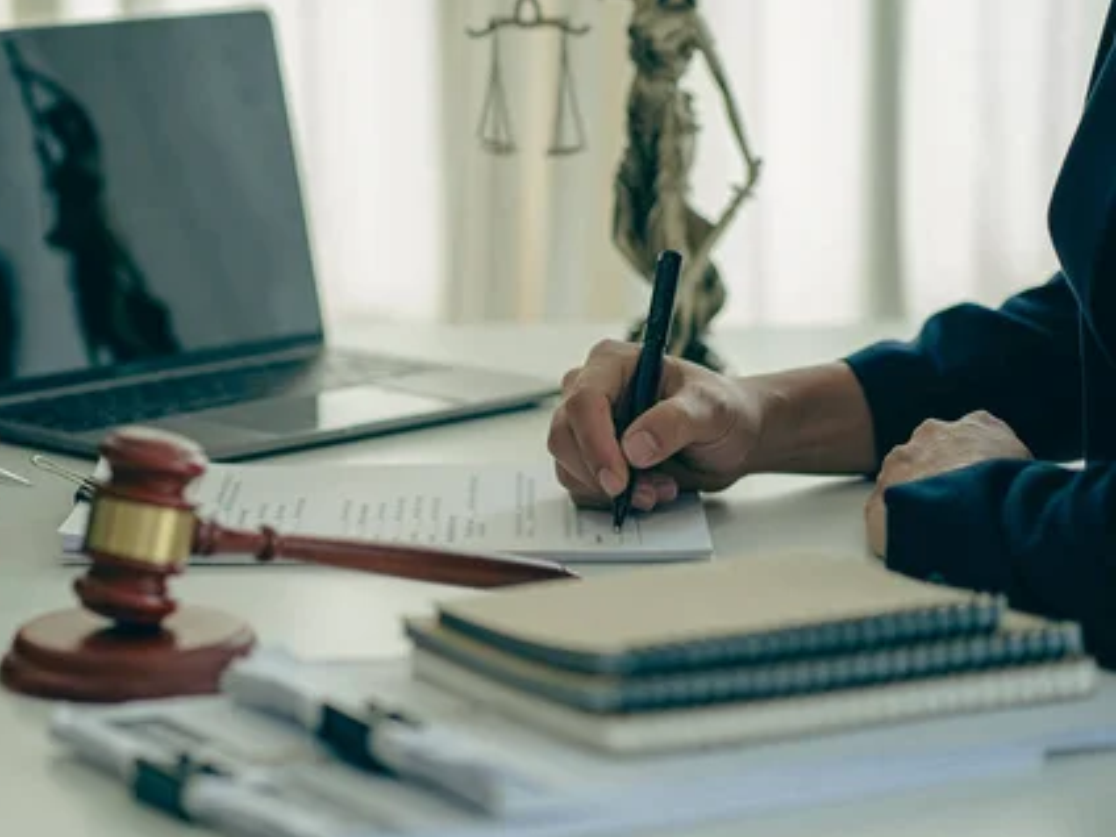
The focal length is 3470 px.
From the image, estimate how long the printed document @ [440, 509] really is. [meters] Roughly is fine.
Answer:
About 0.3m
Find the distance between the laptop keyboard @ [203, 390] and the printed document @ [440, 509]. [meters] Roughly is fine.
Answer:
About 0.4m
